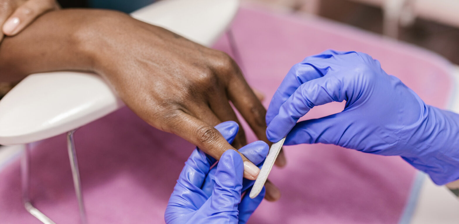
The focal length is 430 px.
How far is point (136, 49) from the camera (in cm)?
44.4
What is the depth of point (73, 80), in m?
0.456
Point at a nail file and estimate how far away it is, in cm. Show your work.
Pixel: (266, 168)
Edge pixels: (251, 198), (284, 137)
Size in the image = sqrt((284 - 251)^2 + (198 - 137)^2) = 69 px
Actual size: about 6.3 cm
Distance = focal length * actual size / size in the image = 430 * 6.3 / 69 = 39.3 cm
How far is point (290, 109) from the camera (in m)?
0.400
